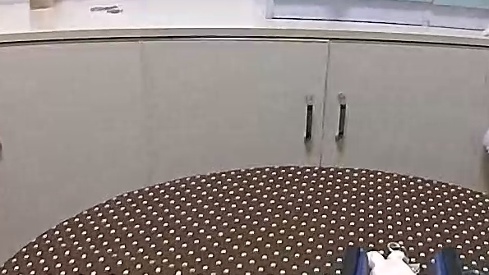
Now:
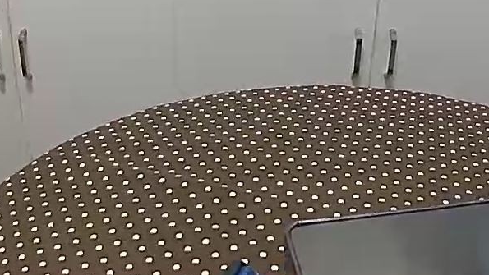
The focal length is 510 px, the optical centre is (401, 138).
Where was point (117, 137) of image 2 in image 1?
[95, 225]
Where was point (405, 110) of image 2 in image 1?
[358, 191]
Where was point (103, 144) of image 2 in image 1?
[83, 232]
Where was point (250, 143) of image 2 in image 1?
[217, 231]
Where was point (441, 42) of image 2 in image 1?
[389, 103]
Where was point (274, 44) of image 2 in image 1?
[230, 113]
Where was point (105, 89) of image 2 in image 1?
[72, 158]
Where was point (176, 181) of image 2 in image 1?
[151, 266]
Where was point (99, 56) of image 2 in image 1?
[65, 126]
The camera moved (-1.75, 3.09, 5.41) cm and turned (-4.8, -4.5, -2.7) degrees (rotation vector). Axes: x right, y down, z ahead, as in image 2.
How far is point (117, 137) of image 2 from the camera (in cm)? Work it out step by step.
Same point in image 1: (95, 225)
Lens distortion: too large to triangulate
Depth ≈ 34.8 cm
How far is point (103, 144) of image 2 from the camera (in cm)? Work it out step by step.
Same point in image 1: (83, 232)
Lens distortion: too large to triangulate
Depth ≈ 33.5 cm
